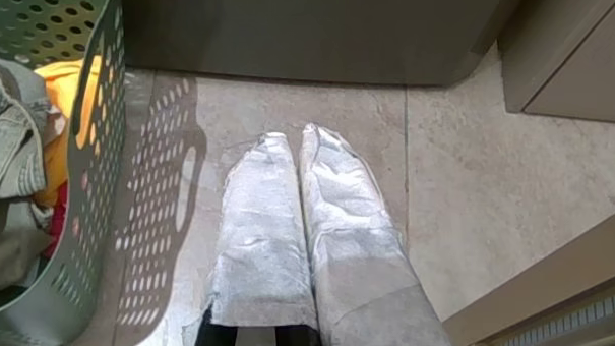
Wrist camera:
Q: please estimate depth for the point at (x=83, y=309)
(A) 64.6 cm
(B) 106.0 cm
A: A
Q: please estimate depth for the point at (x=120, y=290)
(A) 73.7 cm
(B) 37.5 cm
(C) 19.1 cm
(D) 145.0 cm
A: A
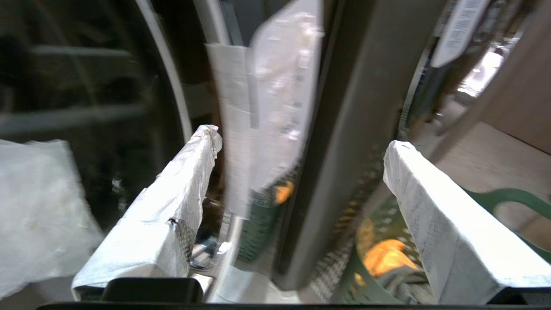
Q: please estimate depth for the point at (x=479, y=81)
(A) 45.3 cm
(B) 21.8 cm
(C) 10.5 cm
(D) 5.1 cm
A: A
Q: please estimate depth for the point at (x=503, y=55)
(A) 25.0 cm
(B) 46.9 cm
A: B
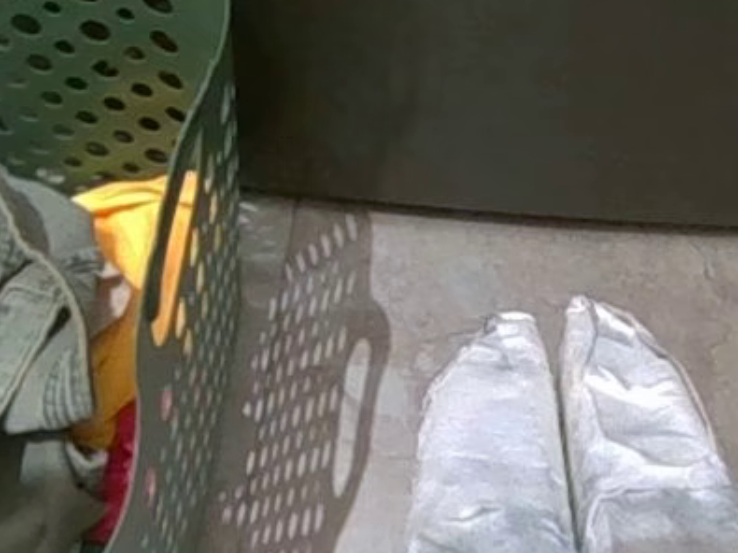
Q: please estimate depth for the point at (x=49, y=318)
(A) 44.6 cm
(B) 66.6 cm
A: B
Q: please estimate depth for the point at (x=269, y=256)
(A) 87.1 cm
(B) 165.3 cm
(C) 45.9 cm
(D) 313.7 cm
A: A
